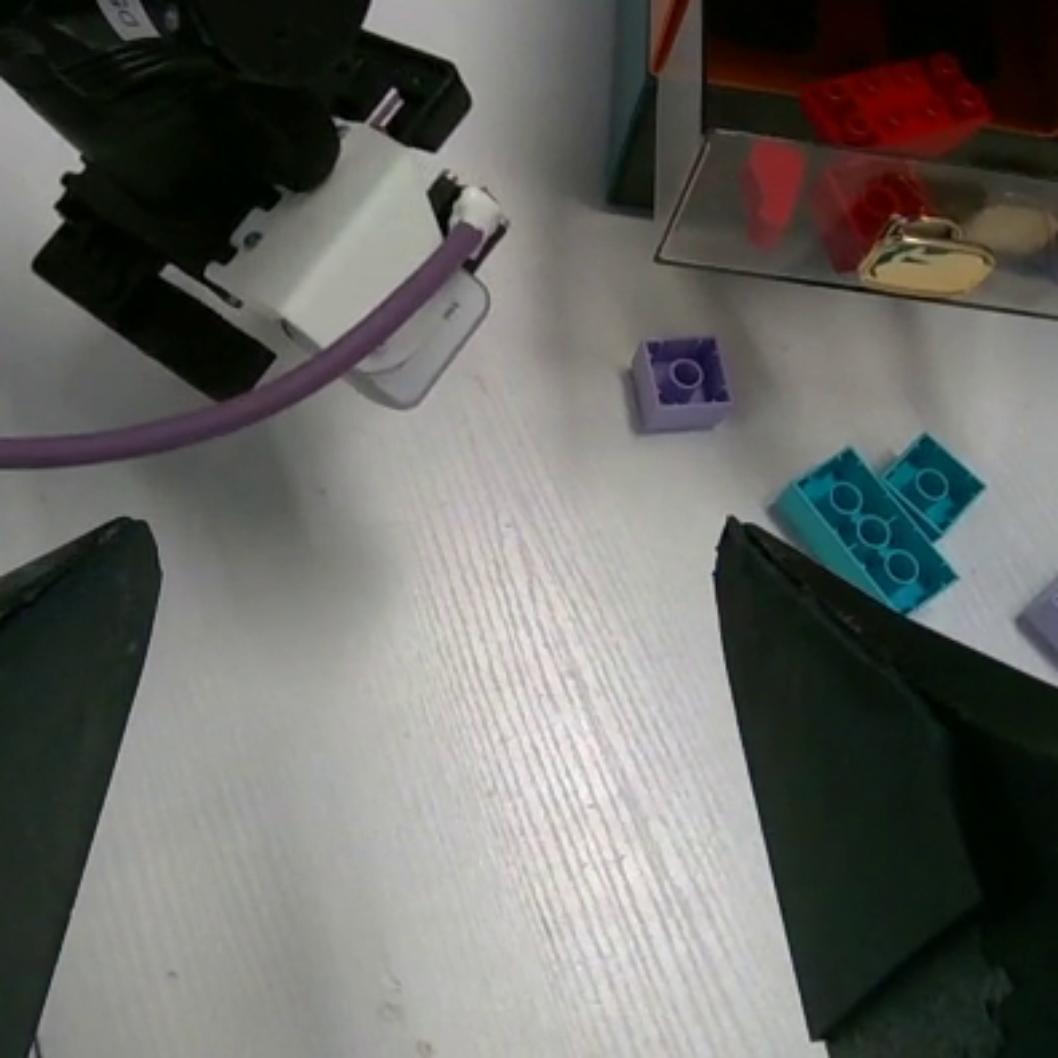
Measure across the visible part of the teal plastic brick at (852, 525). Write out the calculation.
True size ≈ 6.4 cm
Edges: (809, 474), (920, 607)
Size in the image = sqrt((920 - 809)^2 + (607 - 474)^2) = 173 px
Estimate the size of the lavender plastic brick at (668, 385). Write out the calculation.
True size ≈ 3.6 cm
Edges: (636, 388), (727, 382)
Size in the image = sqrt((727 - 636)^2 + (388 - 382)^2) = 91 px
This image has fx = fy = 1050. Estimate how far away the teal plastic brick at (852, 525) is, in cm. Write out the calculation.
Depth = focal length * true size / size in the image = 1050 * 6.4 / 173 = 38.8 cm
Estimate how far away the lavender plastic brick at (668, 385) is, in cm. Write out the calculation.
Depth = focal length * true size / size in the image = 1050 * 3.6 / 91 = 41.5 cm
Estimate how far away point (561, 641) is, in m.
0.38
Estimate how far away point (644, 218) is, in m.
0.47
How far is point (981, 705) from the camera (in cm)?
8.4
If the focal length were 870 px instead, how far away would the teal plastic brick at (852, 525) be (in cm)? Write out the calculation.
Depth = focal length * true size / size in the image = 870 * 6.4 / 173 = 32.2 cm
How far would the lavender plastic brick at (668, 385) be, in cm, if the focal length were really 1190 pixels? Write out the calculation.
Depth = focal length * true size / size in the image = 1190 * 3.6 / 91 = 47.1 cm
